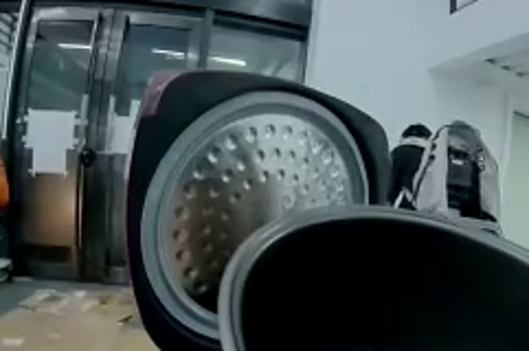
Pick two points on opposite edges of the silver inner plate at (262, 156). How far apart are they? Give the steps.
True span ≈ 20.8 cm
Edge pixels: (151, 277), (333, 114)
Span in the image = sqrt((333 - 151)^2 + (277 - 114)^2) = 244 px
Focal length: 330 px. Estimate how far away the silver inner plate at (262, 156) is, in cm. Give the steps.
Distance from the camera = focal length * true span / span in the image = 330 * 20.8 / 244 = 28.1 cm
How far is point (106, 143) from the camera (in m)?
2.539
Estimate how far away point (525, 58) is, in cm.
259.9
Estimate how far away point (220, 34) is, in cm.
265.2
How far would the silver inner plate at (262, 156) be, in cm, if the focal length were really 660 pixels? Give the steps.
Distance from the camera = focal length * true span / span in the image = 660 * 20.8 / 244 = 56.3 cm
